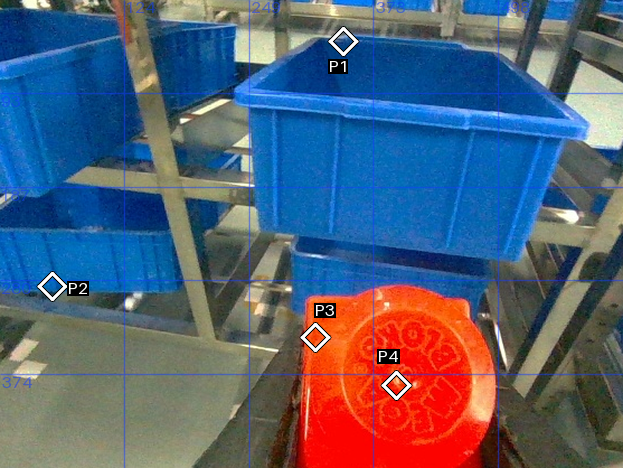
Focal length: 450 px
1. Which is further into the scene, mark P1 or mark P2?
mark P2
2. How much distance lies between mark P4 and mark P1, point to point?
88.6 cm
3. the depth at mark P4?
7.0 cm
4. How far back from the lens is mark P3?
7.7 cm
